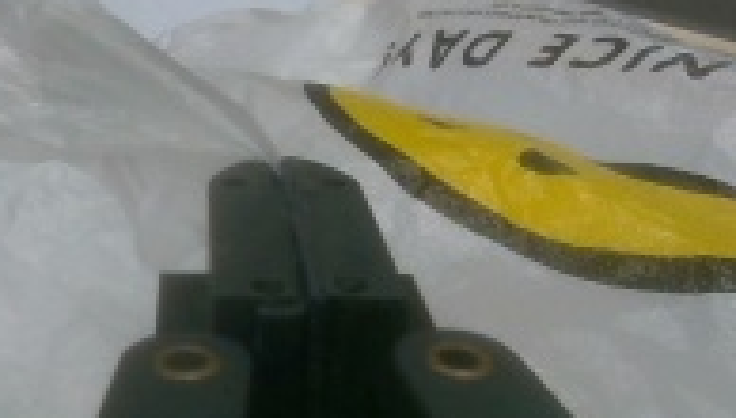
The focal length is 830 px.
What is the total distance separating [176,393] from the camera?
0.07m

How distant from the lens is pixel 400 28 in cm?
31.9

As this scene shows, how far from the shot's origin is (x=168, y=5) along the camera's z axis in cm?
42.9

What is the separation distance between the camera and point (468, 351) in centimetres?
7.5

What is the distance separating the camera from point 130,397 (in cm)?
6.3

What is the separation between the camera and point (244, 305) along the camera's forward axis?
0.262ft
